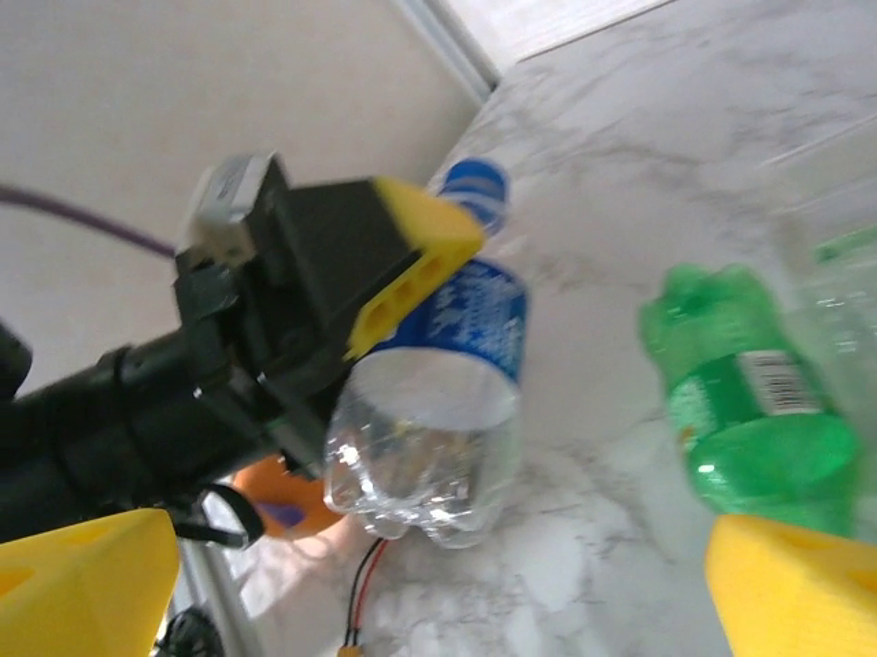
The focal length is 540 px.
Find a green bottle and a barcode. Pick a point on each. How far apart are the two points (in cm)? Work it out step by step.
Green bottle: pixel (769, 451), depth ≈ 19.1 cm
Barcode: pixel (774, 375), depth ≈ 20.2 cm
Difference in the image plane ≈ 2.7 cm
Depth difference = 20.2 − 19.1 = 1.1 cm
Straight-line distance = √(difference in the image plane² + depth difference²) = √(2.7² + 1.1²) = 2.9 cm
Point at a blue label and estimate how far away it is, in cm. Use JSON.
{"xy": [473, 315], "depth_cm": 17.4}
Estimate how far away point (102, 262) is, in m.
0.59
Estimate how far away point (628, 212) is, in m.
0.40
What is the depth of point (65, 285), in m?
0.57
